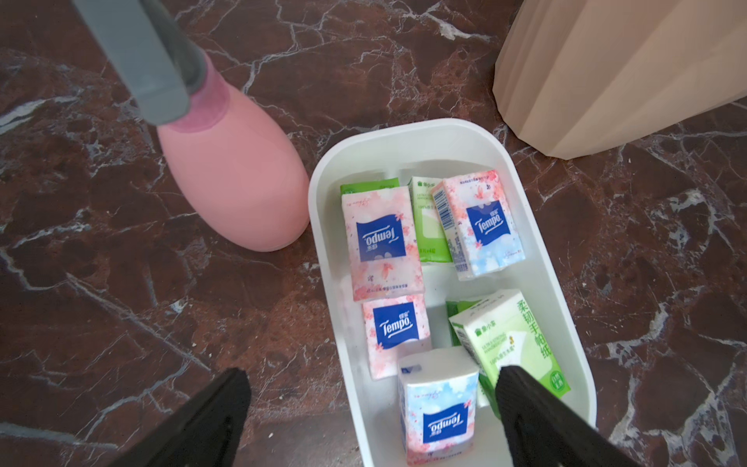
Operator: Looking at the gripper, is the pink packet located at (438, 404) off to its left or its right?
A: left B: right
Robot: B
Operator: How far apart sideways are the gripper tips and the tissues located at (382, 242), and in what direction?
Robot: Right by 0.8 cm
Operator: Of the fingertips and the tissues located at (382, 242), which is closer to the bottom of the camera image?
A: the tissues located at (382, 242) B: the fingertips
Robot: B
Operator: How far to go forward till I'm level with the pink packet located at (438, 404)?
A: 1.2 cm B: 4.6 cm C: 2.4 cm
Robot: B
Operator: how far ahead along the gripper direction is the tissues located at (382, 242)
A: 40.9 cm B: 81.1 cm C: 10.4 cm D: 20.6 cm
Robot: C
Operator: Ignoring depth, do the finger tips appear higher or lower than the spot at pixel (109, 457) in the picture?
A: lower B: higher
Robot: B
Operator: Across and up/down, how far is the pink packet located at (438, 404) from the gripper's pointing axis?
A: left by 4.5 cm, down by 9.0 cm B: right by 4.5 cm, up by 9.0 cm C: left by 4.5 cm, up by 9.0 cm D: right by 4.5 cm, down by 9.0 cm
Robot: D
